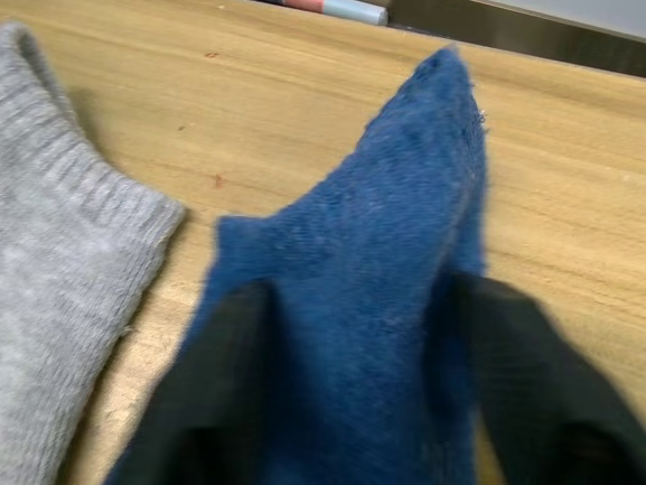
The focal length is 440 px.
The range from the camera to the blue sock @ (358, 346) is eighty-five millimetres.
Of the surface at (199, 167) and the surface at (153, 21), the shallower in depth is the surface at (199, 167).
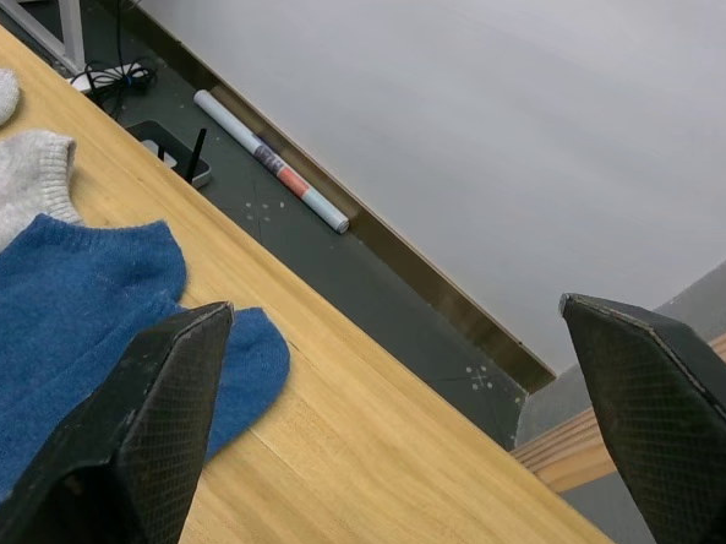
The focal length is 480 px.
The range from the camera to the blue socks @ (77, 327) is two hundred forty-seven millimetres.
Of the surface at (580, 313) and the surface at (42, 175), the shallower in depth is the surface at (580, 313).
